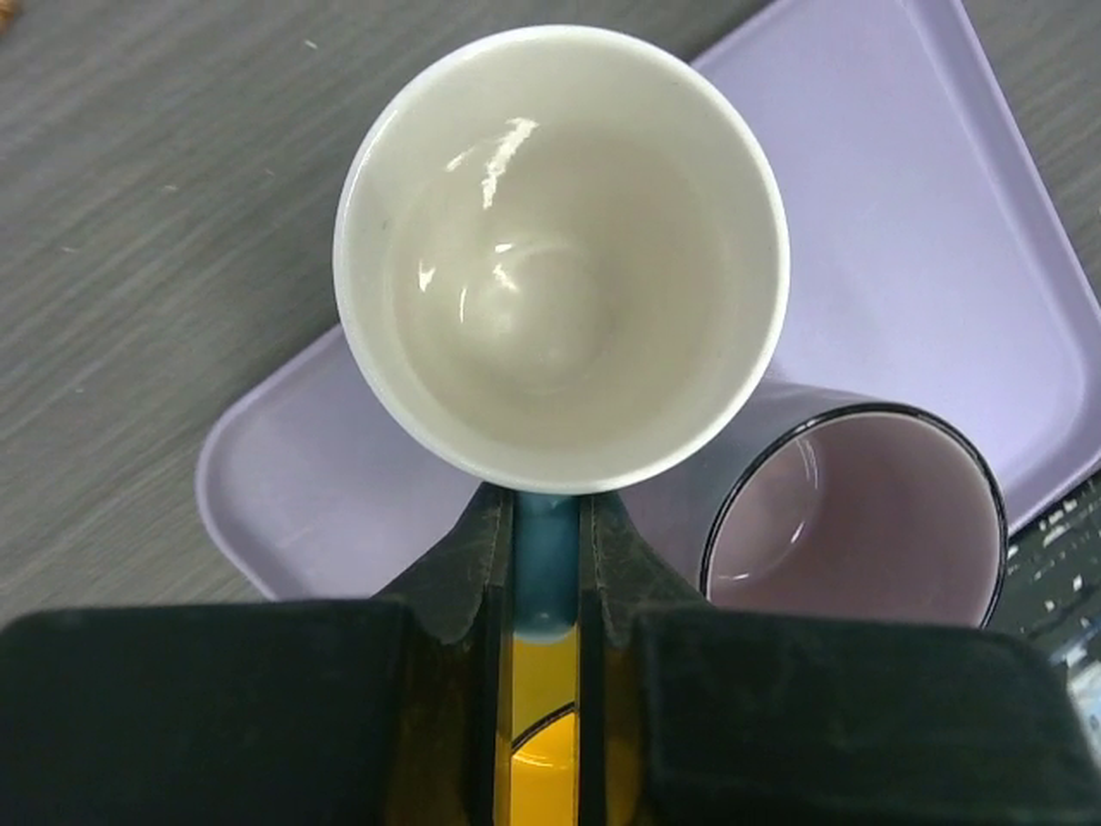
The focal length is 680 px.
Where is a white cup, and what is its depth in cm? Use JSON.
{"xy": [559, 250], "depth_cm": 15.7}
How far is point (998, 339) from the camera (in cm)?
26.9
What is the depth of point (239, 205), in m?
0.208
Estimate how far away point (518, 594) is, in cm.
12.2
